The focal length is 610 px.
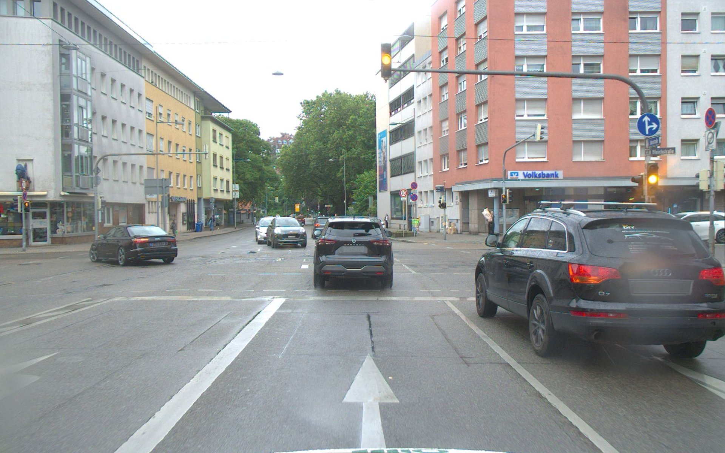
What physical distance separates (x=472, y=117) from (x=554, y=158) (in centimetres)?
666

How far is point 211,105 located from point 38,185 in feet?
141

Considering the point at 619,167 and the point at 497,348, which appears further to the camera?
the point at 619,167

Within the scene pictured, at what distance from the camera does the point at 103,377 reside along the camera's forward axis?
6.04m

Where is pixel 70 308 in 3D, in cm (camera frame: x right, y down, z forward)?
(-520, 142, 1064)

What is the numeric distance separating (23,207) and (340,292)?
31215mm

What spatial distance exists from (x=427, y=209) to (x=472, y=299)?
4412 centimetres

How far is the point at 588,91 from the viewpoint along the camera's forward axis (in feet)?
136

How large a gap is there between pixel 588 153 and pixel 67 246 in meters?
35.0

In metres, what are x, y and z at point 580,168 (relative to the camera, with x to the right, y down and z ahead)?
(14.47, -3.56, 41.69)

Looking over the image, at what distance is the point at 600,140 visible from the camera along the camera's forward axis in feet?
136

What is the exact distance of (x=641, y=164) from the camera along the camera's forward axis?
41.8 metres

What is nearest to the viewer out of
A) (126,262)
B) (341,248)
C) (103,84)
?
(341,248)

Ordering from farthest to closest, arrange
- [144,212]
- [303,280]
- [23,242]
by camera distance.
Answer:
[144,212], [23,242], [303,280]

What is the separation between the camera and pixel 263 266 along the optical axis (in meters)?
20.3

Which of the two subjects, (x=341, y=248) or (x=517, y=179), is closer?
(x=341, y=248)

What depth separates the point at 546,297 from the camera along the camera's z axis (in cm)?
706

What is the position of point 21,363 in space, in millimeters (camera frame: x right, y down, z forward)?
(-3718, 1437, 6539)

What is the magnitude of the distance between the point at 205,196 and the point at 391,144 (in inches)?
913

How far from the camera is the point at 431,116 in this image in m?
54.6

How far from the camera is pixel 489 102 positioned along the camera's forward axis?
4154cm

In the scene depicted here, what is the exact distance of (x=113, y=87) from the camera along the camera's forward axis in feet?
154

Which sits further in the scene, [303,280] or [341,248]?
[303,280]
